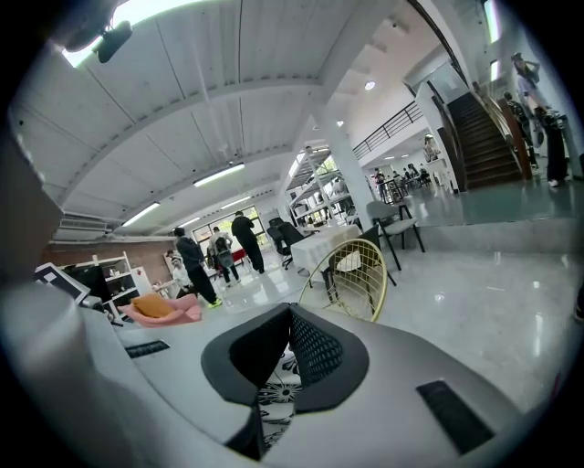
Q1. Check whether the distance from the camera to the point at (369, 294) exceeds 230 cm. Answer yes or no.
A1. no

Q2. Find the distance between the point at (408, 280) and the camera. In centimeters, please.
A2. Estimated at 103.1 cm.

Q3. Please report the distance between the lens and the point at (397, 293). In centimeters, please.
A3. That's 96.3 cm.

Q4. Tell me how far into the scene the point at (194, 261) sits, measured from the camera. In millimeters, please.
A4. 1933 mm.

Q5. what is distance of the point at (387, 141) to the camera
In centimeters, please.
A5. Its depth is about 520.9 cm.

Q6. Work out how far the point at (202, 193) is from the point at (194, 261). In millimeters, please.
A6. Close to 2448 mm.

